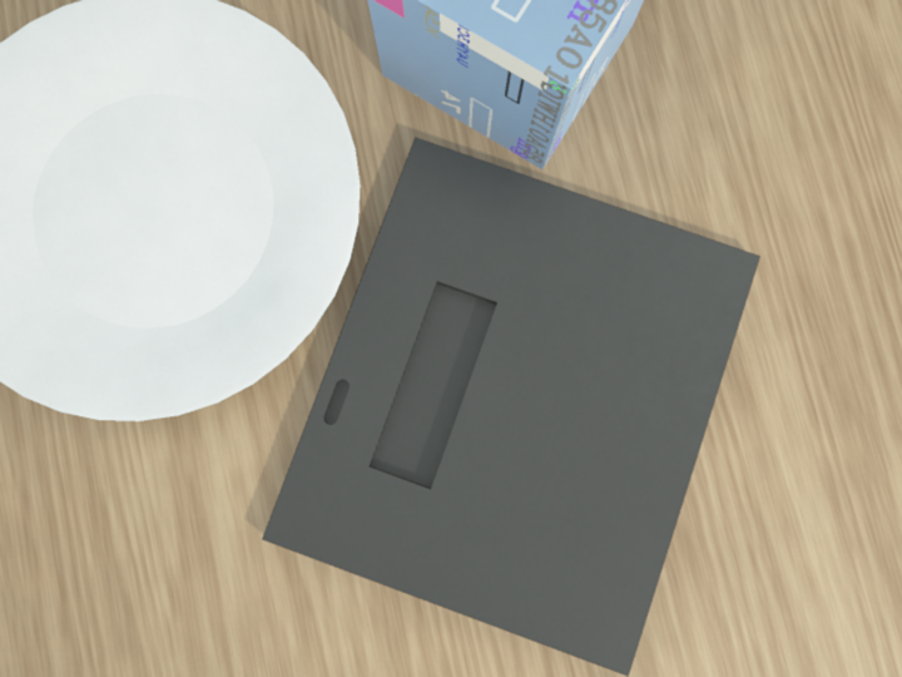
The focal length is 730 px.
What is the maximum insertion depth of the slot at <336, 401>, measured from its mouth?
0.5 cm

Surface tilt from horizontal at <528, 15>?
0 deg

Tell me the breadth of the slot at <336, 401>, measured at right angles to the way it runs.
0.7 cm

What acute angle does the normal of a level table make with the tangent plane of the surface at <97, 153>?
90 deg

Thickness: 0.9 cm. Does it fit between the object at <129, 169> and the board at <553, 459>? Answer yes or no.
yes

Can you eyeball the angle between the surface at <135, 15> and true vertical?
66 deg

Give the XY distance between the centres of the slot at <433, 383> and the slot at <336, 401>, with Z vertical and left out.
4.5 cm

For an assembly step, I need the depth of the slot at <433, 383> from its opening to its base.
0.7 cm

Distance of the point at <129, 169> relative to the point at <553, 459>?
24.4 cm

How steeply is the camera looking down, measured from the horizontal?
83 deg

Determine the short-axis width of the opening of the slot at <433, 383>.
3.0 cm

